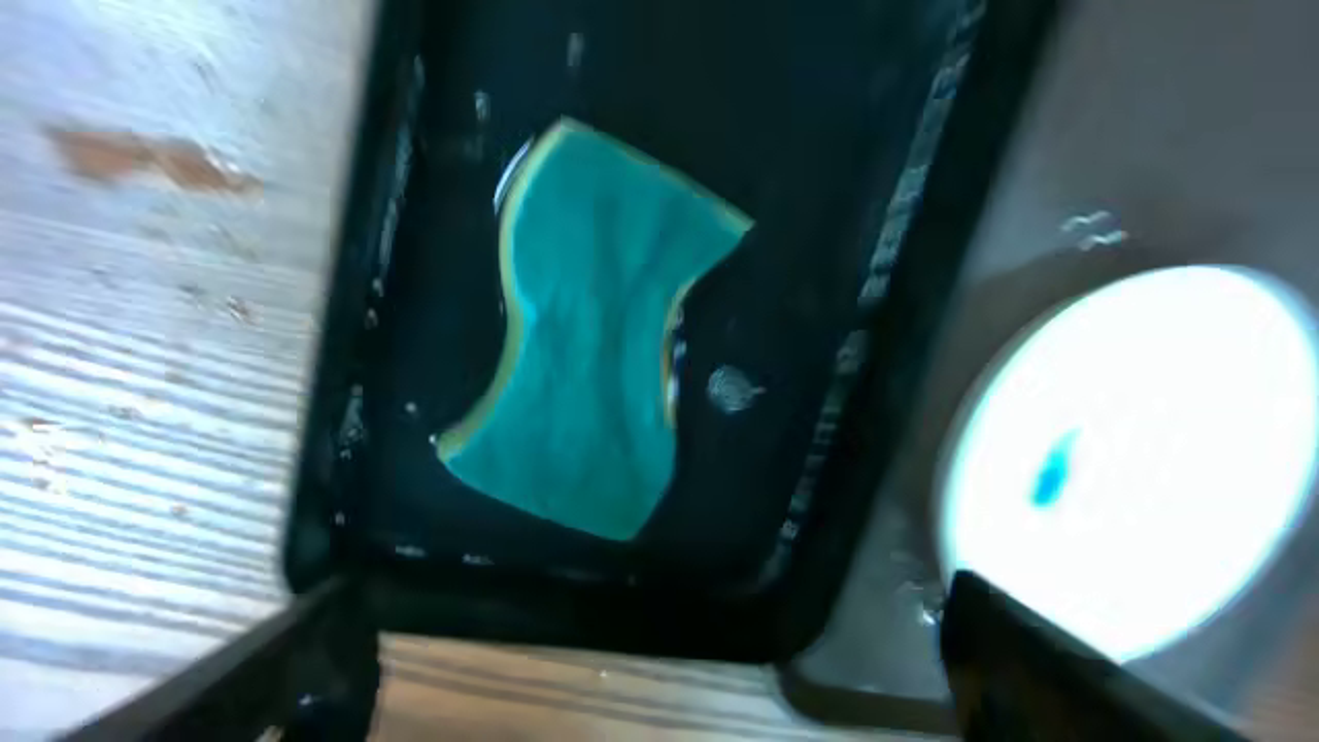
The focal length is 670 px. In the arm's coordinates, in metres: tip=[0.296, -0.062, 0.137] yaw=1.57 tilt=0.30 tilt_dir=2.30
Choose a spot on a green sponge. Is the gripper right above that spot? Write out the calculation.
Green sponge: pixel (615, 229)
Spot straight below the gripper: (569, 378)
Gap right in the picture ≈ 0.015 m
Gap up in the picture ≈ 0.047 m
Picture right, in the arm's axes = (cos(yaw), sin(yaw)) = (cos(1.57), sin(1.57)) = (0.001, 1.000)
Picture up, in the arm's axes = (-sin(yaw), cos(yaw)) = (-1.000, 0.001)
Move = gap right * picture right + gap up * picture up = 0.015 * (0.001, 1.000) + 0.047 * (-1.000, 0.001) = (-0.047, 0.015) m
New position = tip + move = (0.296, -0.062) + (-0.047, 0.015) = (0.249, -0.047) m
Distance to move = sqrt((-0.047)^2 + 0.015^2) = 0.049 m
Lined up (within 0.02 m)? 0.049 >= 0.02, so no
